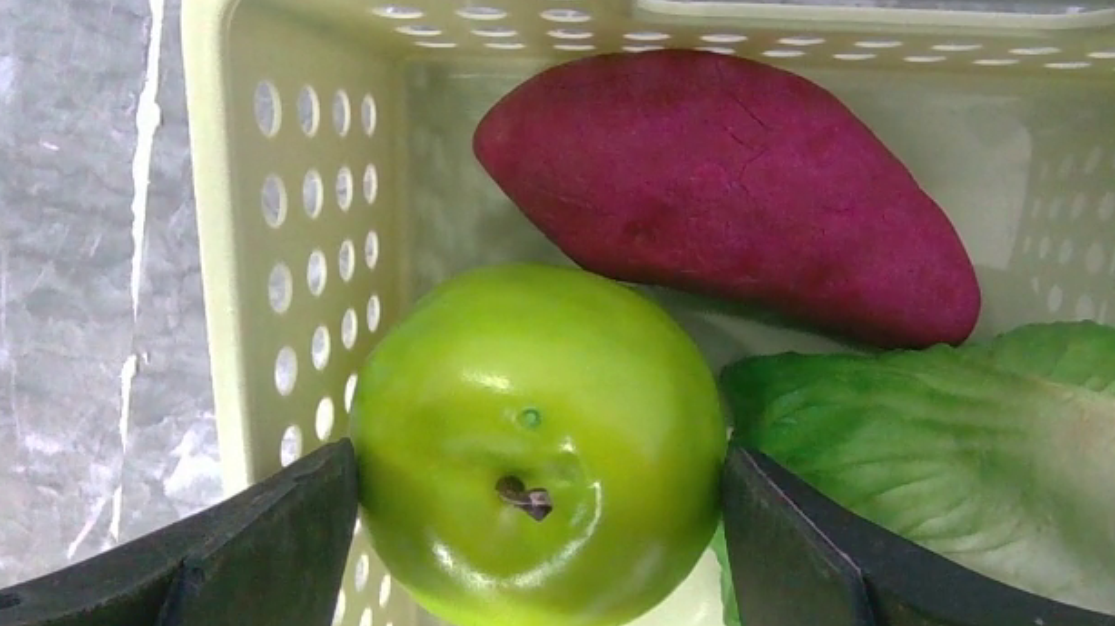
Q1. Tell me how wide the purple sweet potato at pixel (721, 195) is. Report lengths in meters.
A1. Approximately 0.047 m.

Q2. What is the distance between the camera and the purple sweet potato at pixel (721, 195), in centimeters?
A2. 15.2 cm.

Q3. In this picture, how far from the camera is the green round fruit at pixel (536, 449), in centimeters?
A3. Approximately 13.4 cm.

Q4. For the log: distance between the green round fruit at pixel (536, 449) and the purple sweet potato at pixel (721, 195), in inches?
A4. Best guess: 2.4 in.

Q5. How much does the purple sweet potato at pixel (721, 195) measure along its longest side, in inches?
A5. Maybe 4.0 in.

